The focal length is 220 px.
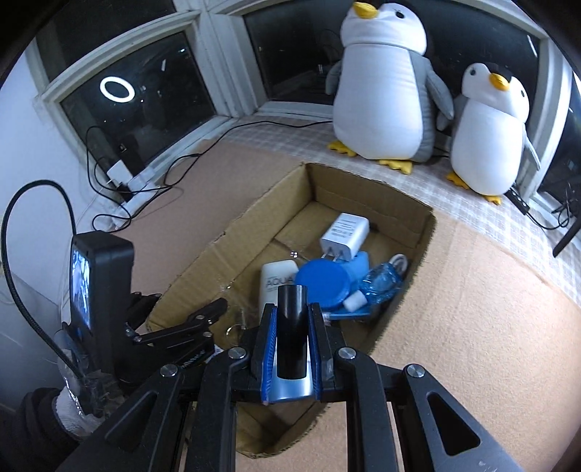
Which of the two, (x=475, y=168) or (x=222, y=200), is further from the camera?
(x=222, y=200)

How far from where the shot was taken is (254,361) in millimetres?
76

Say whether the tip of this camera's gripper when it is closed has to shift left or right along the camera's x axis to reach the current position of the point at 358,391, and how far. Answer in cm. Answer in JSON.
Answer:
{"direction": "right", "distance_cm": 2.0}

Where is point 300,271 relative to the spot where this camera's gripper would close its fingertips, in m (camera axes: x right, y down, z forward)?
(0.007, -0.019, 0.074)

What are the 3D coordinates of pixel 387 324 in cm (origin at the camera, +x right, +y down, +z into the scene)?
(6.6, 4.9, 13.9)

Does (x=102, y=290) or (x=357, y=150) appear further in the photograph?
(x=357, y=150)

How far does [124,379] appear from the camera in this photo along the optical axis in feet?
0.312

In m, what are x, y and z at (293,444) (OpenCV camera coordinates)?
(0.001, 0.123, 0.104)

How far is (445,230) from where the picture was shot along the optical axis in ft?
0.768

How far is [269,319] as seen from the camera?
0.106 meters

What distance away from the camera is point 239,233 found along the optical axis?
0.759 feet

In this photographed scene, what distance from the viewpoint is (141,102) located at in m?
0.358

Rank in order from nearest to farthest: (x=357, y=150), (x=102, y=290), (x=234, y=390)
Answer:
(x=234, y=390) < (x=102, y=290) < (x=357, y=150)

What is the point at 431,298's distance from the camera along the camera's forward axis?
7.74 inches

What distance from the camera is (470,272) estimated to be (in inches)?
7.80

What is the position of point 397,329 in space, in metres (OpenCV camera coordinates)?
(0.101, 0.074, 0.190)

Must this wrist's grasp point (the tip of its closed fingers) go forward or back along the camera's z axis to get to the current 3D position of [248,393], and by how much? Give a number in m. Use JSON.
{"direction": "back", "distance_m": 0.066}

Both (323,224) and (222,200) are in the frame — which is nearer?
(323,224)

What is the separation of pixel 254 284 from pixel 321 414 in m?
0.158

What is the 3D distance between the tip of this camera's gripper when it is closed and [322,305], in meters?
0.060

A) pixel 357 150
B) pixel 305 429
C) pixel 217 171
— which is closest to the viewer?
pixel 305 429

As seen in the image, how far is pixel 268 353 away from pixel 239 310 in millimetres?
157

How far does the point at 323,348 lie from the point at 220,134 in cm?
59.0

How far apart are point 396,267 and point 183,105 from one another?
2.030 ft

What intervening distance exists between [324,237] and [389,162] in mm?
200

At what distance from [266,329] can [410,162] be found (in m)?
0.343

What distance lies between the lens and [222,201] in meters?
0.343
